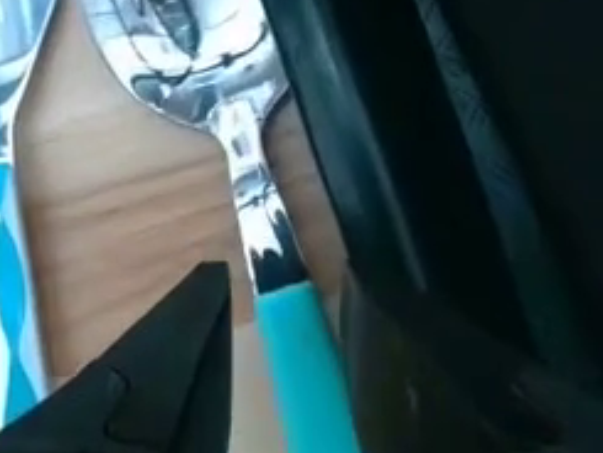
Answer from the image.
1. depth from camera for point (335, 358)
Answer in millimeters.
133 millimeters
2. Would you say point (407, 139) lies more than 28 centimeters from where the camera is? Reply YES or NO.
NO
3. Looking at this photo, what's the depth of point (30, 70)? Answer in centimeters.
14.0 centimeters
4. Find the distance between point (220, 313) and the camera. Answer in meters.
0.088 meters
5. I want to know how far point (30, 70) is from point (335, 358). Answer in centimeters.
7.4 centimeters
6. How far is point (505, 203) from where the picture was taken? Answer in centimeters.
13.6 centimeters
